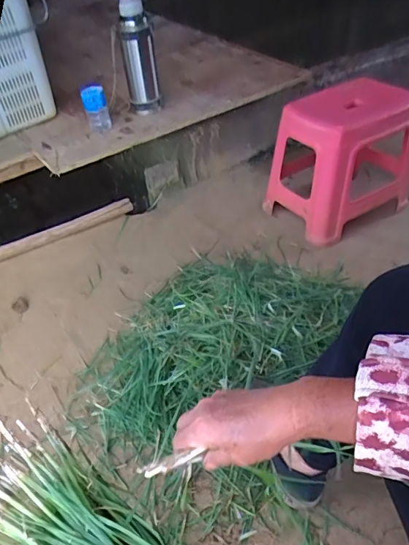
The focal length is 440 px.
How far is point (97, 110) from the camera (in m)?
1.25
